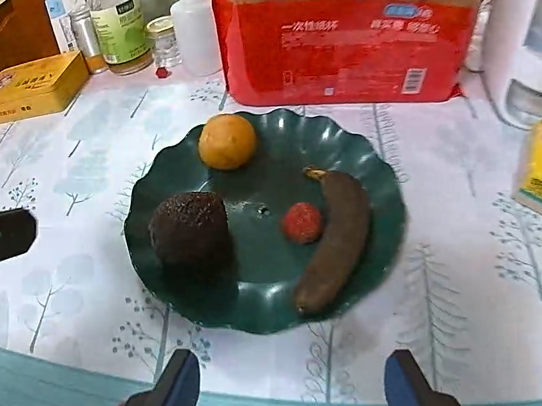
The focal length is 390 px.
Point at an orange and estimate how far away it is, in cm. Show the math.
Pixel: (227, 140)
Edge pixels: (198, 142), (258, 142)
Apparent size = 258 − 198 = 60 px
Real size ≈ 5.5 cm
Distance = focal length × real size ÷ apparent size = 390 × 5.5 ÷ 60 = 35.8 cm
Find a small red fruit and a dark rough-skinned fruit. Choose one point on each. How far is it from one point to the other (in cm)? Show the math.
Small red fruit: at (303, 222), depth ≈ 31.0 cm
Dark rough-skinned fruit: at (189, 230), depth ≈ 28.1 cm
Offset across the image ≈ 8.4 cm
Depth offset = 31.0 − 28.1 = 2.9 cm
Straight-line distance = √(offset across the image² + depth offset²) = √(8.4² + 2.9²) = 8.9 cm
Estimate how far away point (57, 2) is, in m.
0.446
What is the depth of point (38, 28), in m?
0.515
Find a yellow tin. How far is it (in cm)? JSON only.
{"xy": [32, 87], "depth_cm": 43.3}
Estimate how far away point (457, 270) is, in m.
0.317
